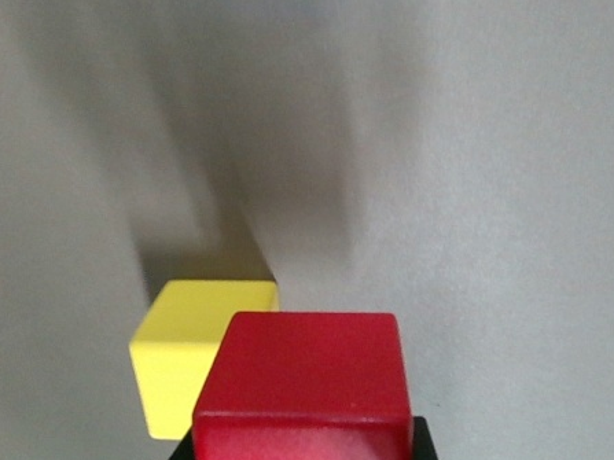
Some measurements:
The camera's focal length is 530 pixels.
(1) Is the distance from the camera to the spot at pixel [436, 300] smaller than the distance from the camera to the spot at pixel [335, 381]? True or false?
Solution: False.
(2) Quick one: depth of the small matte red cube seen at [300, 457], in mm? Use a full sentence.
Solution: The photo places the small matte red cube seen at [300, 457] at a depth of 118 millimetres.
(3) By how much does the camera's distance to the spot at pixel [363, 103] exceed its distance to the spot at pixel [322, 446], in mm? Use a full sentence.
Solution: The depth of the spot at pixel [363, 103] minus the depth of the spot at pixel [322, 446] comes out to 91 millimetres.
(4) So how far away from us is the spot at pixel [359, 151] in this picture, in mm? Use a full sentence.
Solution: In camera coordinates, the spot at pixel [359, 151] has a depth of 215 millimetres.
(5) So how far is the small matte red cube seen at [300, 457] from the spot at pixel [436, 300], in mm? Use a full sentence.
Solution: The estimated distance from the spot at pixel [436, 300] to the small matte red cube seen at [300, 457] is 137 millimetres.
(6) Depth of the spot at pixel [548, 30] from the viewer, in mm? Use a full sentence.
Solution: Measured from the camera, the spot at pixel [548, 30] is 190 millimetres away.
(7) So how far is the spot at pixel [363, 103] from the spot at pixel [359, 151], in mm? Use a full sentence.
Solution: The distance from the spot at pixel [363, 103] to the spot at pixel [359, 151] is 19 millimetres.
